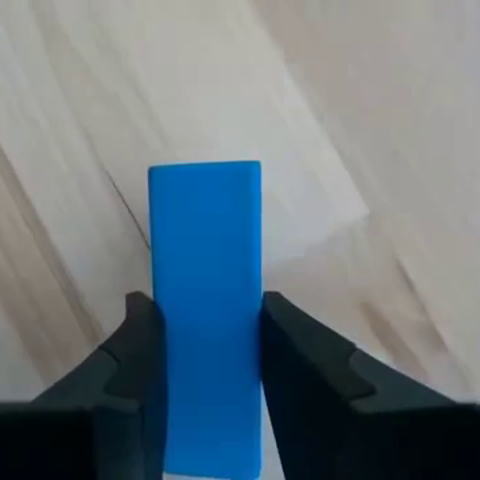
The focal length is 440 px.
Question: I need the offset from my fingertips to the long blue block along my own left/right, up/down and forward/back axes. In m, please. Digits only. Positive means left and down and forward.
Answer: +0.005, -0.033, -0.010

